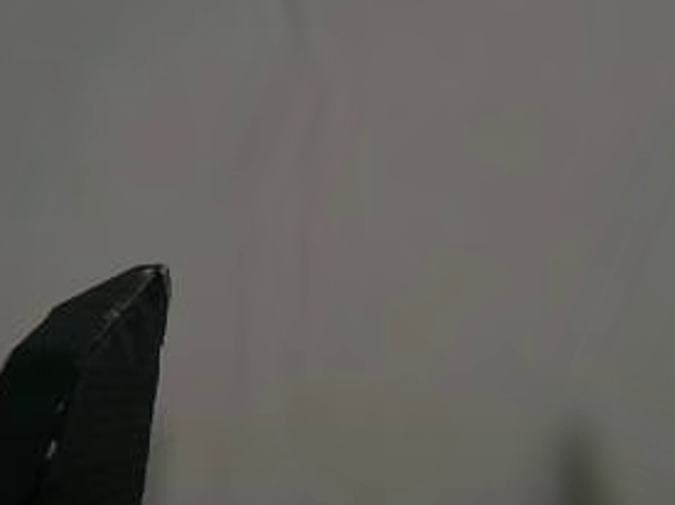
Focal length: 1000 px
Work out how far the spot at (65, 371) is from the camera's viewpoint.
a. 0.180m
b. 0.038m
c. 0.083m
c
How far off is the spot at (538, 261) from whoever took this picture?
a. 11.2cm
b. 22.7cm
b
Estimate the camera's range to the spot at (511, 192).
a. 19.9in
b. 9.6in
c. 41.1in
b
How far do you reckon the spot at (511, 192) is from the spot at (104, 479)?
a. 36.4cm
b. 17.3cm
b
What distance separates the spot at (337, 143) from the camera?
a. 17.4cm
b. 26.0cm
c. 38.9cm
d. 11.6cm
b
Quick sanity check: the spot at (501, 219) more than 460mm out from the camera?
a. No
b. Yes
a
